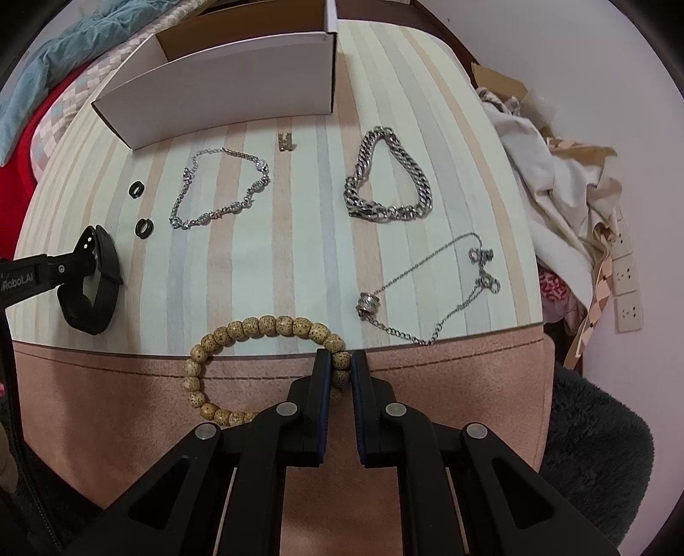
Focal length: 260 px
**How do the point at column 457, row 84 and the point at column 529, row 158 compare, which is closer to the camera?**
Closer: the point at column 457, row 84

**checking depth order, the point at column 556, row 241 or the point at column 432, row 300 nearer the camera?**
The point at column 432, row 300, I think.

**What is the distance between the camera and the point at column 188, row 408?**
Estimated at 0.120 metres.

**Checking: how far is the point at column 556, row 241 from the point at column 437, row 324?**
It comes to 0.527 metres.

**From this vantage point, how far off is the point at column 437, row 324?**
About 0.136 metres from the camera.

**Give me the range from the camera to the point at column 387, row 282.**
0.139 metres from the camera.

**Estimate the real-world distance between the point at column 387, row 282 and the point at column 432, row 300.**
Roughly 0.027 metres.

